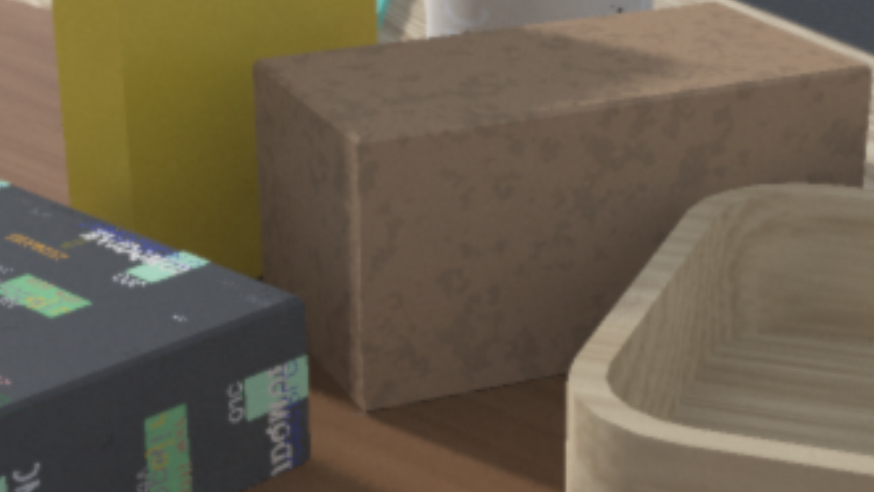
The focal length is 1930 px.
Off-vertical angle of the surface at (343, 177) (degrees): 0°
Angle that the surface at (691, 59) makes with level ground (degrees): 0°
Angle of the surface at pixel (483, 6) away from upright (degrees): 0°
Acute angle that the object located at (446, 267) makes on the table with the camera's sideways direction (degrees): 23°
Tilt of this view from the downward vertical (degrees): 69°
